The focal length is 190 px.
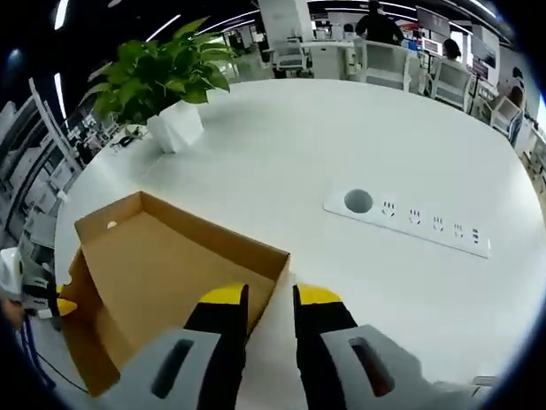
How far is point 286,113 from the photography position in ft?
1.444

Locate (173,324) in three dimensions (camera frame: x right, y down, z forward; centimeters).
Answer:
(-9.4, 11.5, 13.3)

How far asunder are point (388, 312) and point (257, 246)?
0.529 feet

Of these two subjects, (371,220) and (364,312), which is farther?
(371,220)

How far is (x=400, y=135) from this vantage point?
1.031 ft

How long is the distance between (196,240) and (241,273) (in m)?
0.081

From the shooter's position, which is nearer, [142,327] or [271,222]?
[142,327]

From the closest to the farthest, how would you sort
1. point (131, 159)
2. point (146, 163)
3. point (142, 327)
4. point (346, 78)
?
point (142, 327), point (146, 163), point (131, 159), point (346, 78)

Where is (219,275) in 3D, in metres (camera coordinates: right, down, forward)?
(-0.061, 0.080, 0.194)

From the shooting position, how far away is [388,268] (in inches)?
6.94

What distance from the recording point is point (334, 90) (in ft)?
1.654

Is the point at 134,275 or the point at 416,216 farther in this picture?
the point at 416,216

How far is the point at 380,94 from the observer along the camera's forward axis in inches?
18.00

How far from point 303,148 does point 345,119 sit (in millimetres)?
149

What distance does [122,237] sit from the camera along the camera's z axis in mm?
233

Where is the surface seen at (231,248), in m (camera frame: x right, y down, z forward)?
(-0.047, 0.049, 0.204)

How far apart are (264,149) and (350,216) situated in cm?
21.5

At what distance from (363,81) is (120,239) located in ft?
6.520

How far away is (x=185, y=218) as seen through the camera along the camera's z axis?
9.10 inches

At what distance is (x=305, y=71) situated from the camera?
236.1cm

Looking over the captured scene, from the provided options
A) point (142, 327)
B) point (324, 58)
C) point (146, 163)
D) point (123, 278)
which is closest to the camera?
point (142, 327)

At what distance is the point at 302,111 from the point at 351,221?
0.339 m

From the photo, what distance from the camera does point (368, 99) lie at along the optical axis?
0.435m
